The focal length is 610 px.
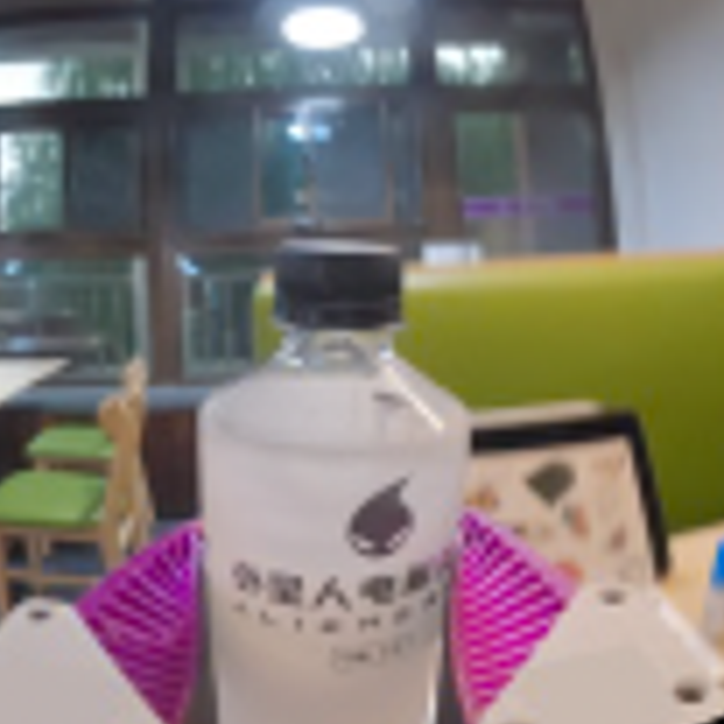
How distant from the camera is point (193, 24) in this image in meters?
2.25

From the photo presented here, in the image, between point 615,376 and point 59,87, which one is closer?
point 615,376

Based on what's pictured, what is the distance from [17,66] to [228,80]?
99.2 cm

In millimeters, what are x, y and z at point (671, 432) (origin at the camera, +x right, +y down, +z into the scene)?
(576, 148, 1042)

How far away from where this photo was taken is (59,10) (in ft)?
7.06

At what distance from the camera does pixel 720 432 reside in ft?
3.42

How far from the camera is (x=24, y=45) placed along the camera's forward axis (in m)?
2.16

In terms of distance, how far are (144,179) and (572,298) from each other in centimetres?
194.5

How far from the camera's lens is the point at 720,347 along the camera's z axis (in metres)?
1.02

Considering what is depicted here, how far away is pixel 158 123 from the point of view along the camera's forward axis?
231.1 centimetres

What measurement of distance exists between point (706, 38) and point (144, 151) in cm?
215.1

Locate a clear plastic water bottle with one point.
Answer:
[333,523]

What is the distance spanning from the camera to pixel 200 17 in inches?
88.44

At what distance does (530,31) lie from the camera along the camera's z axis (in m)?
2.35

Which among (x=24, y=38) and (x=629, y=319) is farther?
(x=24, y=38)

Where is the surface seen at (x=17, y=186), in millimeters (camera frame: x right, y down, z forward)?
(-1491, -719, 2279)

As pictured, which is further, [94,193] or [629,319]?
[94,193]

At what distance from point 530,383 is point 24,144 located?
2.34 metres
